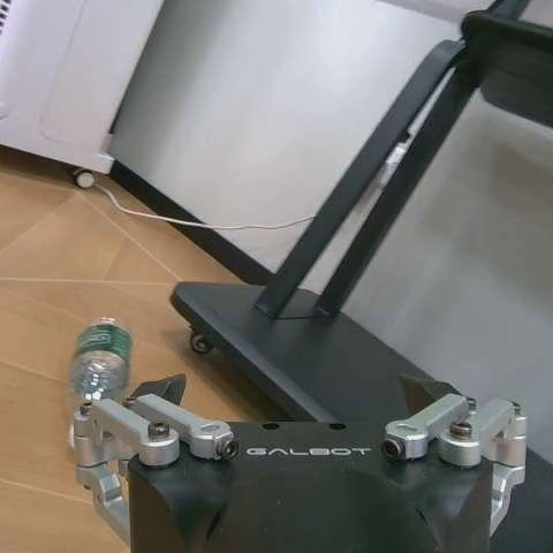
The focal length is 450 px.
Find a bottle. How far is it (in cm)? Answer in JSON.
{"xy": [98, 351], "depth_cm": 45.3}
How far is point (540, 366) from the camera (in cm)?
79.2
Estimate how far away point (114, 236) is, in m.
0.938
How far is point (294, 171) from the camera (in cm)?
105.4
